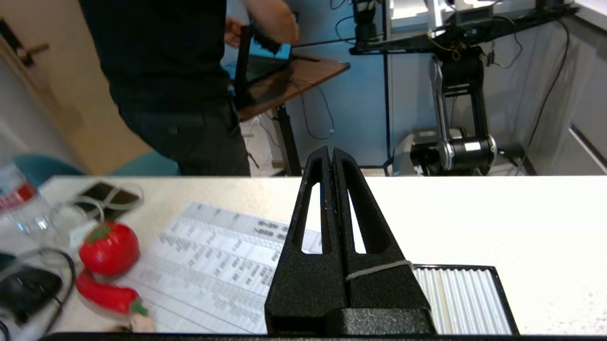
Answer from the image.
* **which farther the point at [283, 114] or the small wooden side table at [294, 81]:** the point at [283, 114]
* **measured depth of the point at [67, 309]:** 43.3 cm
* **more distant: the point at [29, 306] or the point at [396, 139]:** the point at [396, 139]
* **depth of the point at [36, 78]:** 165.8 cm
* **lens-to-point at [366, 45] distance:** 120.9 cm
* **the point at [89, 296] distance from lens:** 42.1 cm
